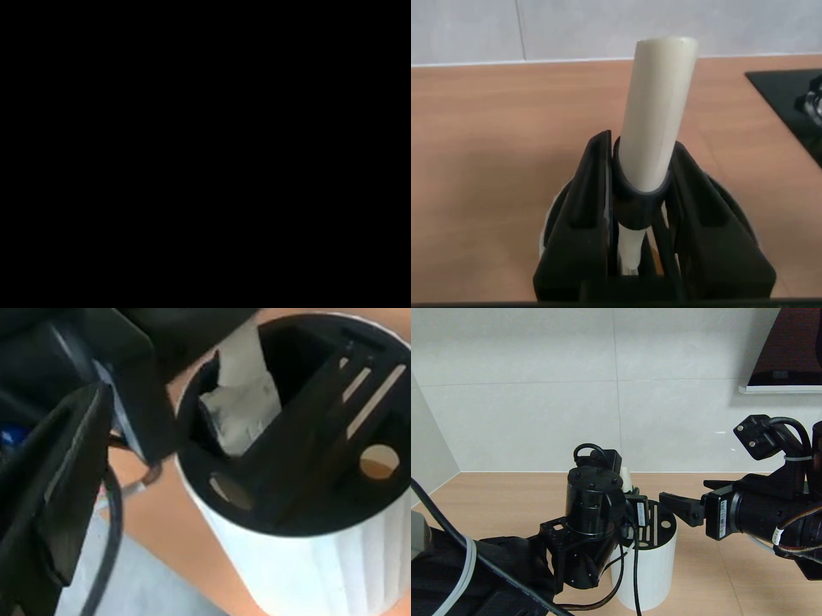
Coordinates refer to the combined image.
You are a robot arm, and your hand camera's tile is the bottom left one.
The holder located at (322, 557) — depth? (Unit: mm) 264
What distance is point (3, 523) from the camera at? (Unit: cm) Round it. 9
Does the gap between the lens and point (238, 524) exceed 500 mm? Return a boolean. False
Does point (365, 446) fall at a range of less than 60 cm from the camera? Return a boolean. True
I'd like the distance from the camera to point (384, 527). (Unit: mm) 256
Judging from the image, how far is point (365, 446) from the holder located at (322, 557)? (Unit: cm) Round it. 6
